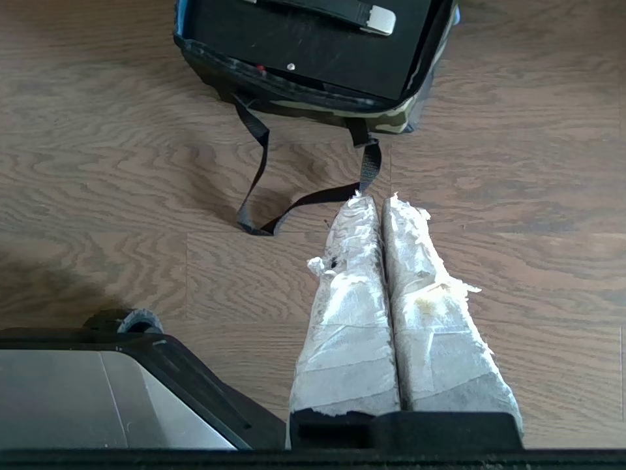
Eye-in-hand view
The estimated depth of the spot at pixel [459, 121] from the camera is 0.581 m.
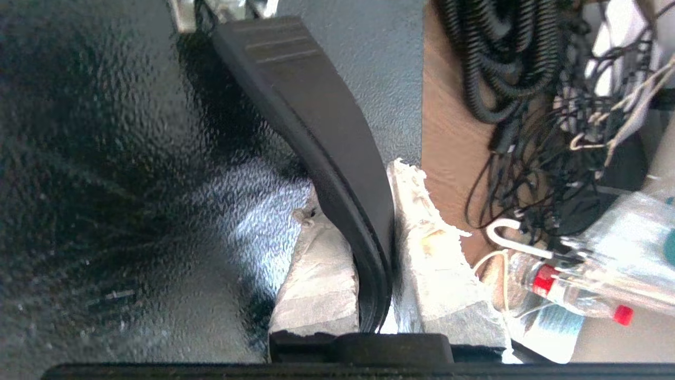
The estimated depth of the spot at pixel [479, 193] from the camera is 0.607 m.
